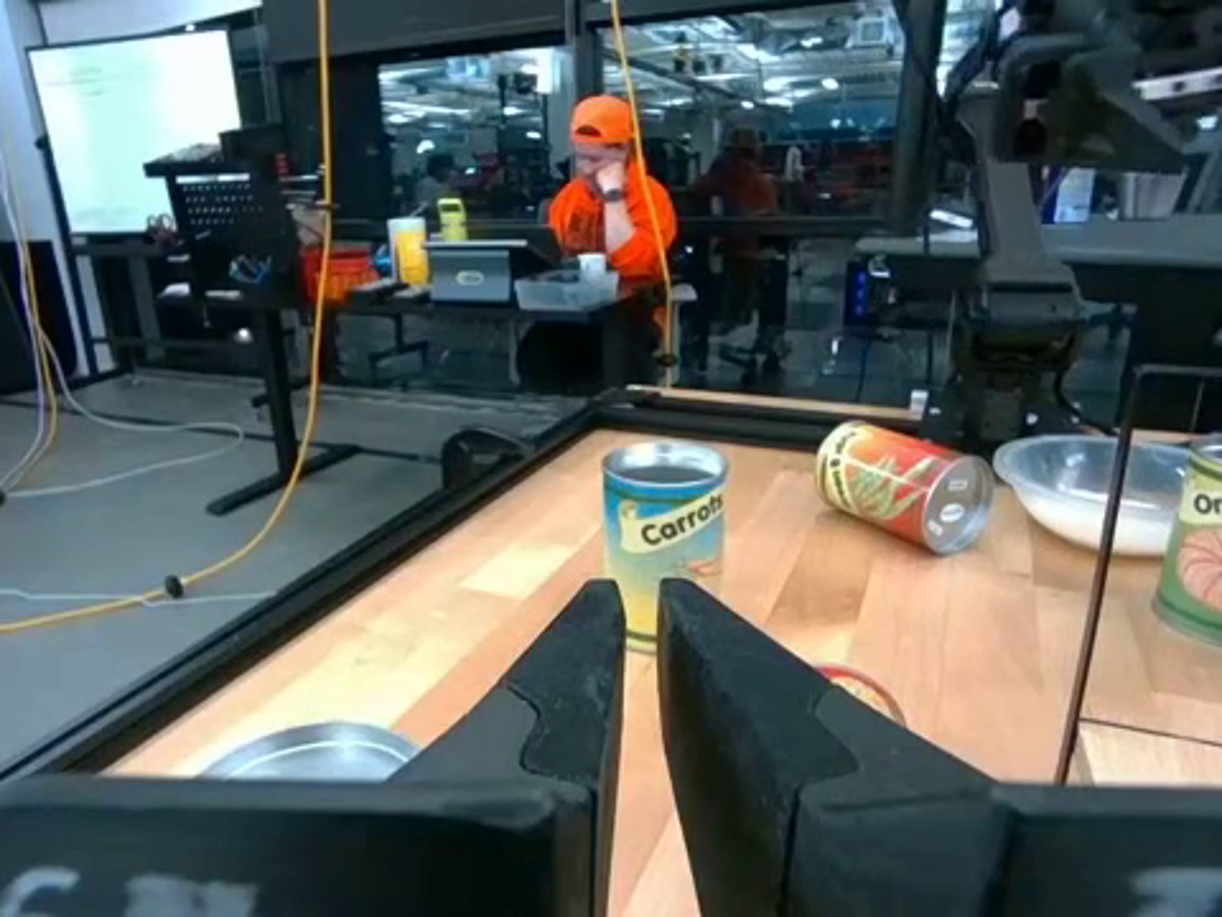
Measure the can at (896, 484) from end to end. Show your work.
Real span ≈ 11.9 cm
Opposite edges: (818, 459), (990, 516)
Span in the image = √((990 − 818)² + (516 − 459)²) = 181 px
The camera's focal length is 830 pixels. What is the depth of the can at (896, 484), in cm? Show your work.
Depth = focal length × real span ÷ span in the image = 830 × 11.9 ÷ 181 = 54.6 cm
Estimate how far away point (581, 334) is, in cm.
227.9
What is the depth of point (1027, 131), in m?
0.459
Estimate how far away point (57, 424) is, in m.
3.934
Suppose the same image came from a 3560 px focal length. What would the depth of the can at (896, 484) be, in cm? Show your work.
Depth = focal length × real span ÷ span in the image = 3560 × 11.9 ÷ 181 = 234.1 cm
